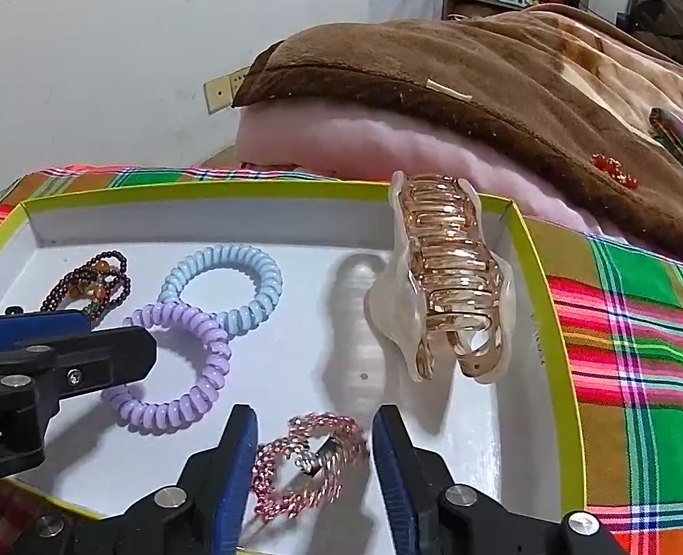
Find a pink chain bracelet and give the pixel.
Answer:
(308, 465)

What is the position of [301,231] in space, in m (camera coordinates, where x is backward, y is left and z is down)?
(-0.198, 0.019, -0.022)

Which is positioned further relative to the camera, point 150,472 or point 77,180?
point 77,180

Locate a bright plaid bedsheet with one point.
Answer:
[679, 347]

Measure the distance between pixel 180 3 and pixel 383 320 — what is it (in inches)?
39.09

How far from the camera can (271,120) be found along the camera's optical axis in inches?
14.79

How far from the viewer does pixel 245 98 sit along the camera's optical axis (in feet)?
1.270

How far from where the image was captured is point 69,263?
7.89 inches

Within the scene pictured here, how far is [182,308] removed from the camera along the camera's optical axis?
0.156 metres

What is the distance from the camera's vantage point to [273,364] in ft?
0.506

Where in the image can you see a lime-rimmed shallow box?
[551,294]

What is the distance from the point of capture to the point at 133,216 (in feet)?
0.660

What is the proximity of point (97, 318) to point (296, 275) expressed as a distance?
95mm

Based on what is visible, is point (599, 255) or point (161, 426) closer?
point (161, 426)

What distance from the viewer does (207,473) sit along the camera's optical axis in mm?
82

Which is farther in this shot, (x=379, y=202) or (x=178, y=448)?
(x=379, y=202)

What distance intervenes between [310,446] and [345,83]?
0.308m

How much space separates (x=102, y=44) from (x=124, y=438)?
2.924 feet

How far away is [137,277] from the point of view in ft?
0.621

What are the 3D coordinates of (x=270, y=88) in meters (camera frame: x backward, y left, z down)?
(-0.367, 0.065, -0.184)
